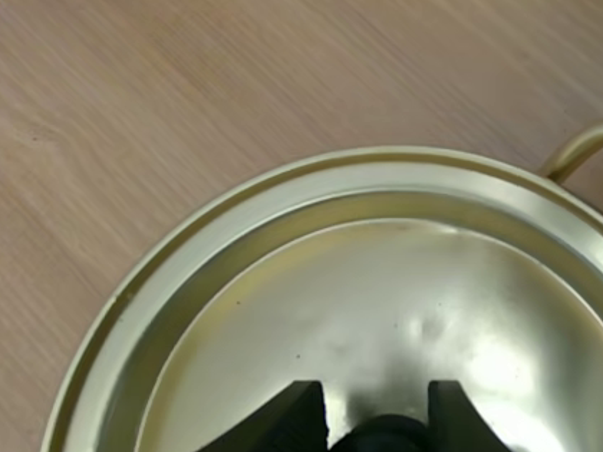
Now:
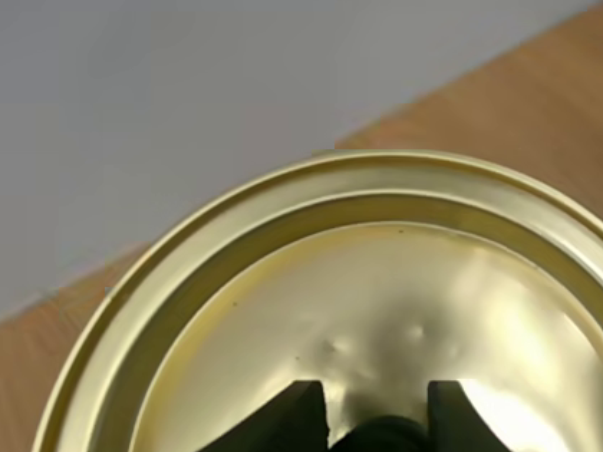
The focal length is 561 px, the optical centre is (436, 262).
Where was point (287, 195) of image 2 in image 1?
moved
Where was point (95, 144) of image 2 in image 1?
out of view
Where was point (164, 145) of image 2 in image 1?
out of view
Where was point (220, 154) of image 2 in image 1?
out of view
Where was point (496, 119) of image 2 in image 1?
out of view
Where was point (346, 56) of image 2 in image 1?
out of view
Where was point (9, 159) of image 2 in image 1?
out of view
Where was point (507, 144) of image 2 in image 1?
out of view
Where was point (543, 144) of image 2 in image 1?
out of view
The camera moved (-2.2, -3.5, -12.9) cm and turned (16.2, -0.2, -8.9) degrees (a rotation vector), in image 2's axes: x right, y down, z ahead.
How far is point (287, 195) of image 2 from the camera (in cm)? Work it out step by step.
In image 1: it moved, so can't triangulate
Estimated depth ≈ 16.4 cm
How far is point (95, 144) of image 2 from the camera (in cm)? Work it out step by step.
In image 1: out of view, so can't triangulate
Estimated depth ≈ 33.1 cm
